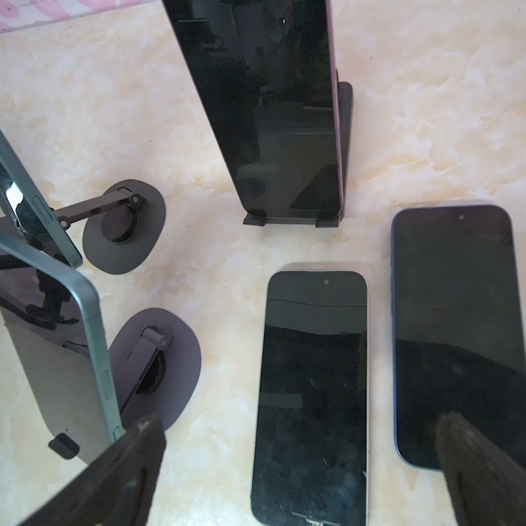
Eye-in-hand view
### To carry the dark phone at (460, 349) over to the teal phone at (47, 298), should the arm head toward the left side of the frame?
yes

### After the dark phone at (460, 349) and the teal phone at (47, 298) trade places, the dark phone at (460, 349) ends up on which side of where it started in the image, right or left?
left

